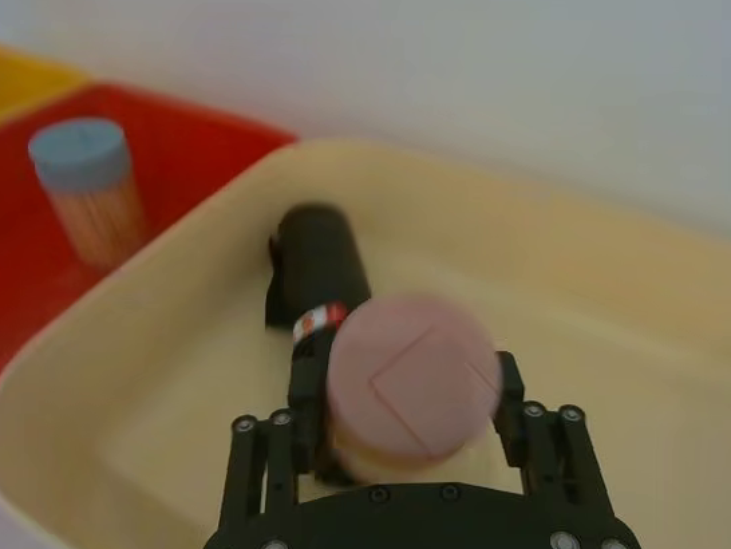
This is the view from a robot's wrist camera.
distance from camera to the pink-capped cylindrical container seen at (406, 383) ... 154 millimetres
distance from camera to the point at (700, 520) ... 239 millimetres
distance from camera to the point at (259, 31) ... 372 millimetres
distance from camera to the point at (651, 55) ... 258 millimetres
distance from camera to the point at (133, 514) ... 232 millimetres
